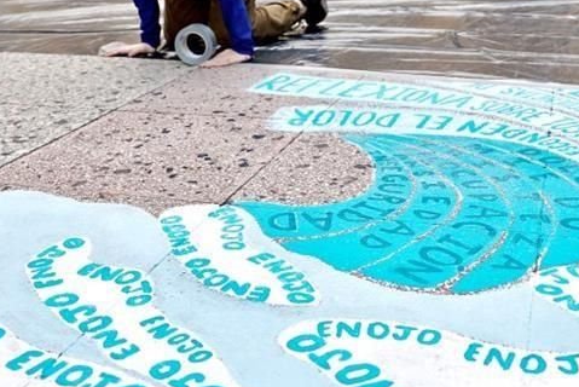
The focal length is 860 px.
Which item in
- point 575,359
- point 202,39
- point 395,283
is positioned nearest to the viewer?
point 575,359

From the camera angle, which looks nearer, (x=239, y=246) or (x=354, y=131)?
(x=239, y=246)

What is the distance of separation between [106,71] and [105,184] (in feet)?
5.10

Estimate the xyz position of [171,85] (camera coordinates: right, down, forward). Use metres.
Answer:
(-0.51, -0.46, 3.68)

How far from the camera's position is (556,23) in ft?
15.9

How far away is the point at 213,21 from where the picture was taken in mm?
4233

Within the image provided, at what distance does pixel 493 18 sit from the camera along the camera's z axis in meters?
5.06

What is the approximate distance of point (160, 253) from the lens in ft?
6.89

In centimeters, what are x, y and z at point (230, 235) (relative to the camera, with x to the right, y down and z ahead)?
(-15, 10, 219)

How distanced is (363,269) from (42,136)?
1.55 m

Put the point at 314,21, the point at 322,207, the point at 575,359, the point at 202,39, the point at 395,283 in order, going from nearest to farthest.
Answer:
1. the point at 575,359
2. the point at 395,283
3. the point at 322,207
4. the point at 202,39
5. the point at 314,21

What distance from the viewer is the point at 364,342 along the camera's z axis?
1.70 meters

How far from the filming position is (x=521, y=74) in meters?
3.76

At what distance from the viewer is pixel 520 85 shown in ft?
11.4

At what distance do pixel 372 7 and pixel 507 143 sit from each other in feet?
9.97

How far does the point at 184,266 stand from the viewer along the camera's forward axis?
2028mm

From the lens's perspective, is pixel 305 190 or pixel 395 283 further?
pixel 305 190

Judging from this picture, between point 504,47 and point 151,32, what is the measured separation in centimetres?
177

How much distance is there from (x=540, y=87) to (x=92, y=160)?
1800 mm

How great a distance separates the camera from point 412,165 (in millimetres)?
2622

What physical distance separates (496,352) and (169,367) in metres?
0.62

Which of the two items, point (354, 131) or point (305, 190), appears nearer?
point (305, 190)

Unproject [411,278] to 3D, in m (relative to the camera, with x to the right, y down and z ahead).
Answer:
(0.27, 0.19, 1.93)
